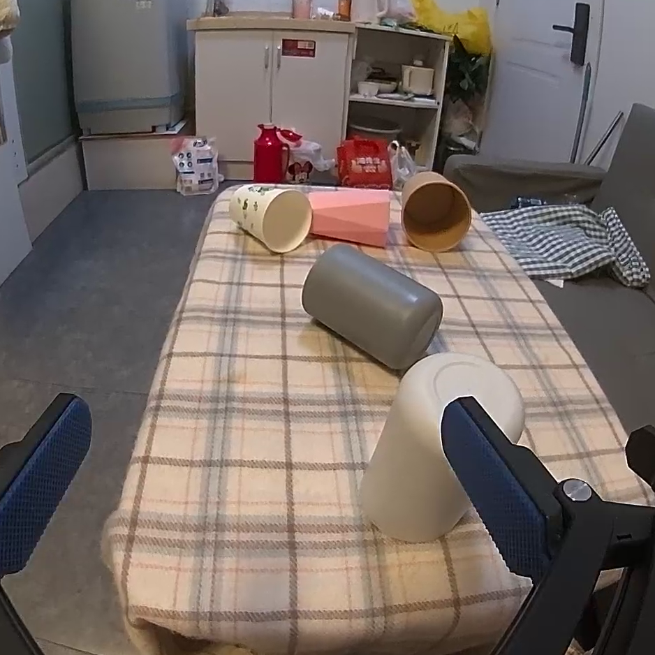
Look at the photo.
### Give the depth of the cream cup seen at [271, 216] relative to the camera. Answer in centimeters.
Maybe 45.8 centimeters.

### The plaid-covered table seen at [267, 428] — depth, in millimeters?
Somewhere near 285 millimeters.

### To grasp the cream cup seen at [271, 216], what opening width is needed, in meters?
Somewhere near 0.097 meters.

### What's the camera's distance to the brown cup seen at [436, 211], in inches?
Somewhere near 21.4 inches.

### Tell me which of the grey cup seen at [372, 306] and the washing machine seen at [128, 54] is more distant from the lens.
The farther one is the washing machine.

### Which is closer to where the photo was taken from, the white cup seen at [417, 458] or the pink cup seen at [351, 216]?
It's the white cup.

